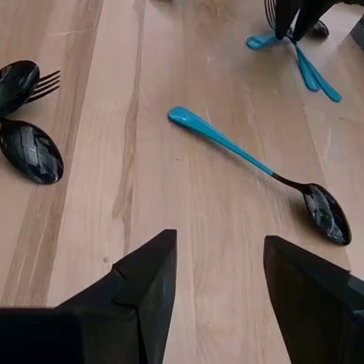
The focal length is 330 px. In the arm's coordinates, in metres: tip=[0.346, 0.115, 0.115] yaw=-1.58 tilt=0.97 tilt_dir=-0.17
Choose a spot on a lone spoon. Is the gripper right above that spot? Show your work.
Lone spoon: pixel (272, 174)
Going straight down, the gripper lands at: (163, 317)
Offset right in the image ~ 0.090 m
Offset up in the image ~ 0.124 m
Image right, in the arm's axes = (cos(yaw), sin(yaw)) = (cos(-1.58), sin(-1.58)) = (-0.009, -1.000)
Image up, in the arm's axes = (-sin(yaw), cos(yaw)) = (1.000, -0.009)
Move = offset right * image right + offset up * image up = 0.090 * (-0.009, -1.000) + 0.124 * (1.000, -0.009) = (0.123, -0.091) m
New position = tip + move = (0.346, 0.115) + (0.123, -0.091) = (0.469, 0.024) m
Distance to move = sqrt(0.123**2 + (-0.091)**2) = 0.153 m
Lined up (within 0.02 m)? 0.153 >= 0.02, so no
